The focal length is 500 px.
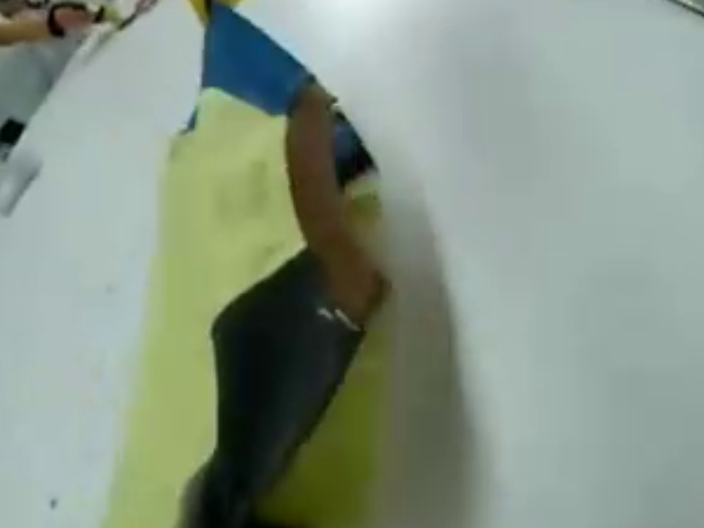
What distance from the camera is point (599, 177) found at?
280mm

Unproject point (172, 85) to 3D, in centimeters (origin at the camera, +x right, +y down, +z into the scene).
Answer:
(-24.0, -26.2, 65.1)

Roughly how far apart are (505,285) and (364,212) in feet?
0.376

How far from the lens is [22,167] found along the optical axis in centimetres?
72.9

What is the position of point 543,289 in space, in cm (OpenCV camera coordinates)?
(10.4, 1.1, 25.6)

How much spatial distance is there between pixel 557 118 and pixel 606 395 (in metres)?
0.193

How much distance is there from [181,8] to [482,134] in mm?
867

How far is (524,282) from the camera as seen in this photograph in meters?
0.262

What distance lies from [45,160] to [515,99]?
0.784 m

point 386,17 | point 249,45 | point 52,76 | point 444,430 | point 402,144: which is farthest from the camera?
point 52,76

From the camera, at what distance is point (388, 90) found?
41.4 centimetres

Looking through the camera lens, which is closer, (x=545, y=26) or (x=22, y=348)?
(x=545, y=26)

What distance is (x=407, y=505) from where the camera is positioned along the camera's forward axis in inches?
8.49

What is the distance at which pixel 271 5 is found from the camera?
67.1 cm

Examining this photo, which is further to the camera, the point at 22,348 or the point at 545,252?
the point at 22,348

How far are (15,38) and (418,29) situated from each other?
1093mm

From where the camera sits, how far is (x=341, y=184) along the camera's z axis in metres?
0.360

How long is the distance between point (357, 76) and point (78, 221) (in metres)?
0.369

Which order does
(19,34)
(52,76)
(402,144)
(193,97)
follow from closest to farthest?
(402,144), (193,97), (19,34), (52,76)

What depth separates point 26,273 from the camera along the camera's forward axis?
20.84 inches

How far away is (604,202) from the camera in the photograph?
0.883 ft

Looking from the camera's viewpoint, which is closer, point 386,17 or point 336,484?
point 336,484

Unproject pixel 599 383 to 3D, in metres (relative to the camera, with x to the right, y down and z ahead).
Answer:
(0.123, 0.050, 0.215)
